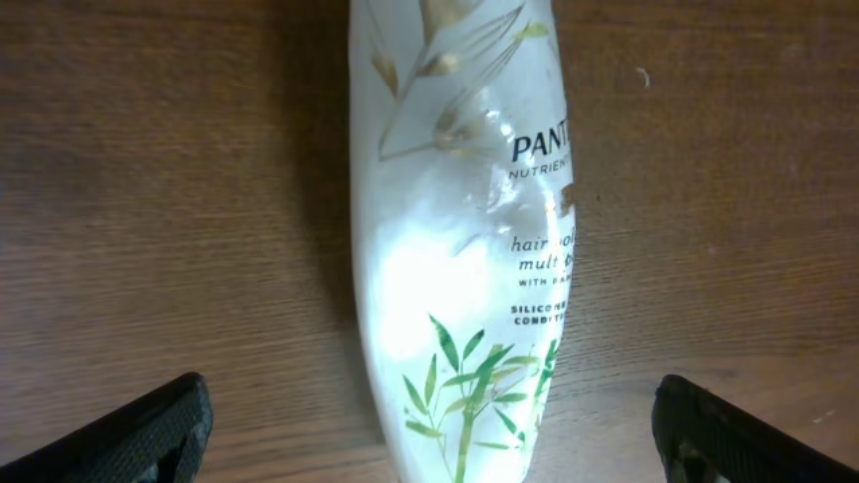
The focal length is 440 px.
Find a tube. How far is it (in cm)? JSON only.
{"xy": [463, 213], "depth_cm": 10.7}
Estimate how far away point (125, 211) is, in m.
0.121
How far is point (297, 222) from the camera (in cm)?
13.6
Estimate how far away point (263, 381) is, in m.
0.155
